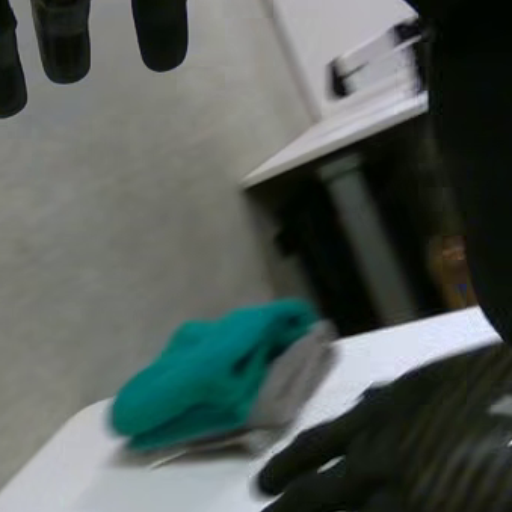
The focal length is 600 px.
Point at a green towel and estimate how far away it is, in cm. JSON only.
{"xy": [195, 393], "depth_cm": 56.5}
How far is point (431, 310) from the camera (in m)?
1.78
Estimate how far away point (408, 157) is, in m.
2.08
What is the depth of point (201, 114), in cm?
166.2
